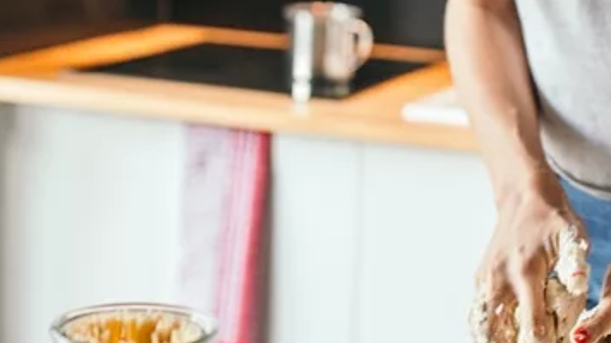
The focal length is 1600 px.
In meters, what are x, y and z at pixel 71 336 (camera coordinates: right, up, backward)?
(-0.13, -0.09, -0.87)

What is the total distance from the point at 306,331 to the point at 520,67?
943 mm

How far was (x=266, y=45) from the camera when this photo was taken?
2898 millimetres

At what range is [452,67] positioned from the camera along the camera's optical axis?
5.12ft

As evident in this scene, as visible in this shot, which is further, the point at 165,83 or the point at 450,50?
the point at 165,83

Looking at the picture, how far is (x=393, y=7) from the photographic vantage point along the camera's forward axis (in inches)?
111

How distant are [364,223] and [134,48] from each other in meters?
0.70

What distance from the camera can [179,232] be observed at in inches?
94.7

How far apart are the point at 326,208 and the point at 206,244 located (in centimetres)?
20

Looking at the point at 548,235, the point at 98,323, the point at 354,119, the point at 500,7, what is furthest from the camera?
the point at 354,119

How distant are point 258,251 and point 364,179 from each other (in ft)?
0.67

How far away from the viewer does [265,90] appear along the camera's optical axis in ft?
8.00

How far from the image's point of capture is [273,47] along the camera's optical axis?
9.45 ft

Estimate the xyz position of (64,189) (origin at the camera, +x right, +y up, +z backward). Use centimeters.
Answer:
(-37, -3, -247)

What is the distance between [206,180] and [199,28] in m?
0.72

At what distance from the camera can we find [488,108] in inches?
57.5

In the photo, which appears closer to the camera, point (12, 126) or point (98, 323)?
point (98, 323)

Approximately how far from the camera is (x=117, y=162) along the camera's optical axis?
2.43 m

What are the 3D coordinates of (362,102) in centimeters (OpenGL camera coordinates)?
(8, 10, -236)

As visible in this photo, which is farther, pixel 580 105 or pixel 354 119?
pixel 354 119

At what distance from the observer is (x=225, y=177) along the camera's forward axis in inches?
91.6

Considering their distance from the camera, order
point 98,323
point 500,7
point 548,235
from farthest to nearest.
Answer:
point 500,7 → point 548,235 → point 98,323

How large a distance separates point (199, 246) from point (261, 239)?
10cm
